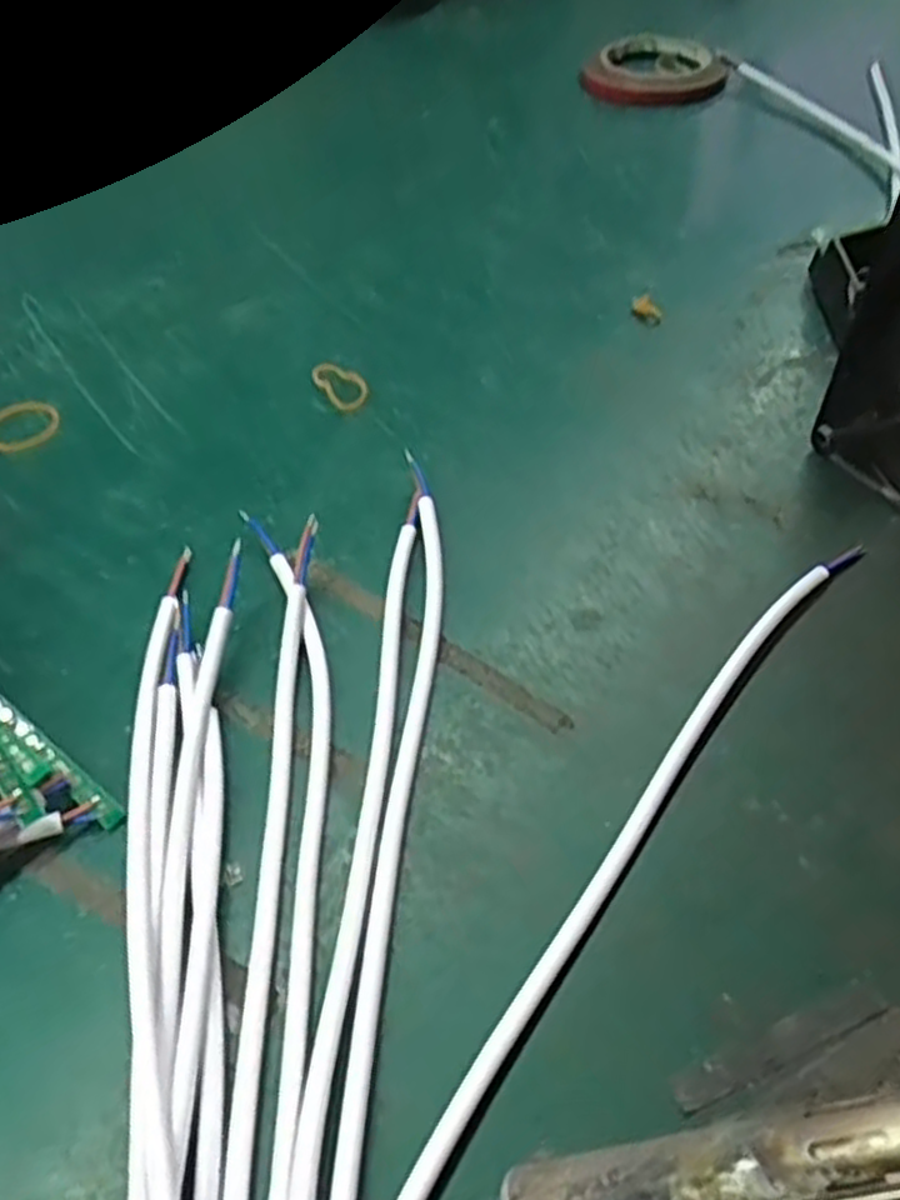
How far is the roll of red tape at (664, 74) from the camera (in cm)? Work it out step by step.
Opposite edges: (580, 70), (731, 70)
Actual span ≈ 11.4 cm
Apparent span = 731 − 580 = 151 px
Focal length ≈ 880 px
Distance = focal length × actual span ÷ apparent span = 880 × 11.4 ÷ 151 = 66.4 cm
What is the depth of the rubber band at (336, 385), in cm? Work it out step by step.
Opposite edges: (321, 363), (360, 409)
Actual span ≈ 2.9 cm
Apparent span = √((360 − 321)² + (409 − 363)²) = 60 px
Distance = focal length × actual span ÷ apparent span = 880 × 2.9 ÷ 60 = 42.5 cm
